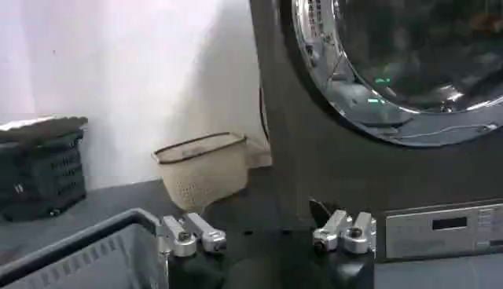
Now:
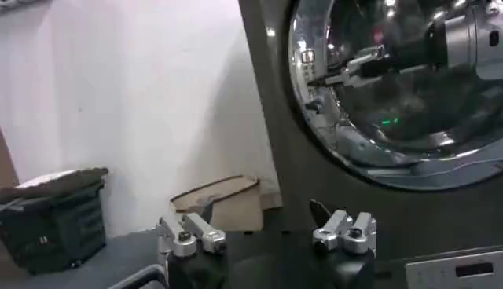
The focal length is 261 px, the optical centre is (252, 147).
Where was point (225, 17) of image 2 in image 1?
out of view
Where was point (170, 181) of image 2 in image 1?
[154, 134]
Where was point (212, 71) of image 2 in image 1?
[202, 19]
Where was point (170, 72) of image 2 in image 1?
[156, 16]
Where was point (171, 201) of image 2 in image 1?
[155, 154]
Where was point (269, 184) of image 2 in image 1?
[258, 143]
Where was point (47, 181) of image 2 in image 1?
[19, 127]
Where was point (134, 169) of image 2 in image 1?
[115, 120]
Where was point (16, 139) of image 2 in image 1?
out of view
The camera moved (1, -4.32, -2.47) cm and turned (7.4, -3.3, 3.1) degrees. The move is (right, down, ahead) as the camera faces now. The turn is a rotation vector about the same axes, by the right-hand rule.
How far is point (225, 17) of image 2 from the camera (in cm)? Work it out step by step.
Same point in image 1: out of view, so can't triangulate
Depth by eye: about 120.8 cm
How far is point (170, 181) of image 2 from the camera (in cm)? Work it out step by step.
Same point in image 1: (154, 134)
Lens distortion: small
Corrected for the turn = (154, 134) rotated by (-7.4, 3.3, -3.1) degrees = (171, 173)
Disparity in y = 173 - 181 = -8 px, too small to triangulate
Depth by eye: about 134.4 cm
